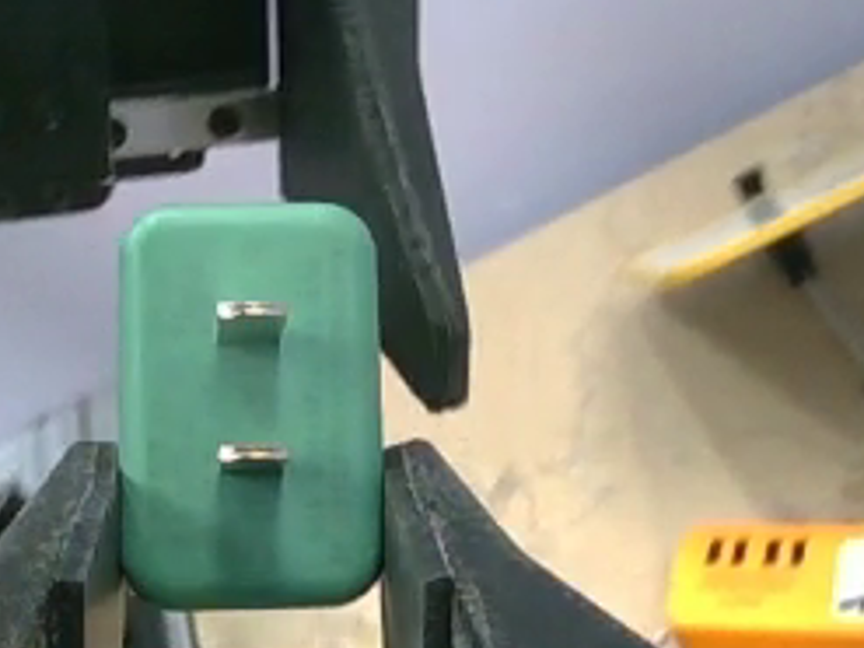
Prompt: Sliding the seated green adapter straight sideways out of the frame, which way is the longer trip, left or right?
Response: right

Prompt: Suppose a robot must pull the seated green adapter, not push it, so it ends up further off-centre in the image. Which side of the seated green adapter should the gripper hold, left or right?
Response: left

